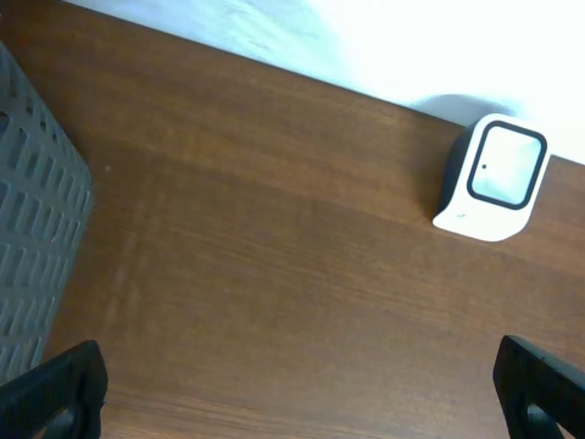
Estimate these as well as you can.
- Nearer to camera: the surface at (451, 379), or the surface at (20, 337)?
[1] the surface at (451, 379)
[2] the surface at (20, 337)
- [2]
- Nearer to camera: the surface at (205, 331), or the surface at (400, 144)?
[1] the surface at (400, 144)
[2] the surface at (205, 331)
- [2]
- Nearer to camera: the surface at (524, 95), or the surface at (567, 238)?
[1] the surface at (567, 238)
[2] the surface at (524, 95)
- [2]
